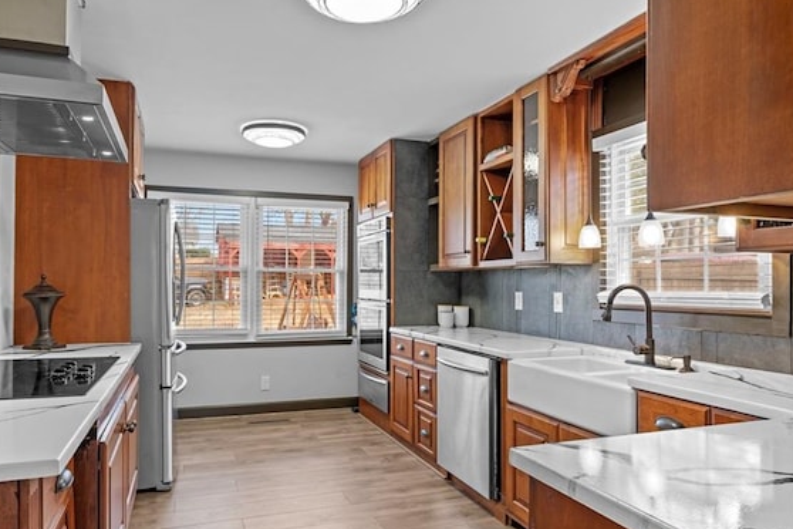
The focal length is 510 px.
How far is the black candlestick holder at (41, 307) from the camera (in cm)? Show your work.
Edge pixels: (43, 273), (43, 350)
True size ≈ 39.8 cm
Apparent size = 350 − 273 = 77 px
Depth = focal length × true size ÷ apparent size = 510 × 39.8 ÷ 77 = 263.6 cm
